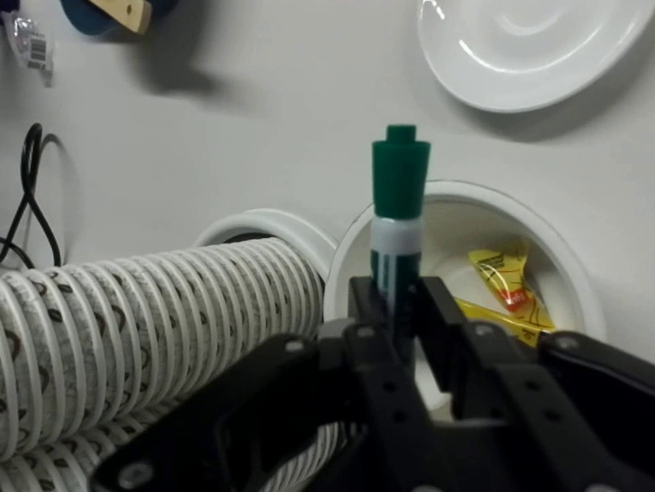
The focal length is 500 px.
Input: What's the camera-distance offset of the white bowl at (563, 253) beyond the green marker at (399, 184)? A rough figure will do. Reply in plain English.
Output: Just about 6 cm.
Input: I want to know how far point (601, 78) is from the camera. A rough figure will do. Reply in plain English.
Output: That's 26 cm.
Input: I'd like the distance from the camera to point (149, 359). A rough figure will do. Reply in plain English.
Output: 26 cm.
Input: How far back from the lens is point (284, 231)? A rough figure will do. Reply in plain English.
Output: 36 cm or so.
Input: Estimate depth: point (158, 132). A rough figure will do. Reply in plain English.
Output: 51 cm or so.
Input: What is the depth value of point (421, 236)? A rough figure will do. Reply in plain English.
Output: The camera is 16 cm from point (421, 236).
